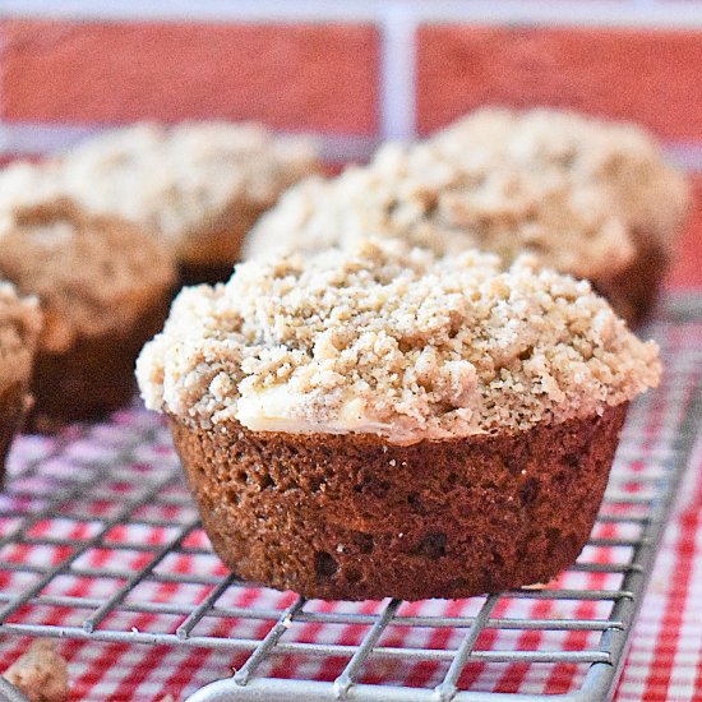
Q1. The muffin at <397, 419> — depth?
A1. about 27.8 centimetres

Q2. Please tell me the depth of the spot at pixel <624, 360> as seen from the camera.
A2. about 29.6 centimetres

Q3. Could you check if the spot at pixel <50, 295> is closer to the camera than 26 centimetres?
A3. no

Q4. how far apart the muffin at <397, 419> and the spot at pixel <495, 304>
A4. about 2.9 centimetres

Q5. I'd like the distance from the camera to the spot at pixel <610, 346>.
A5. about 29.9 centimetres

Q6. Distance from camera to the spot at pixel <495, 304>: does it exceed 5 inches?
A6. yes

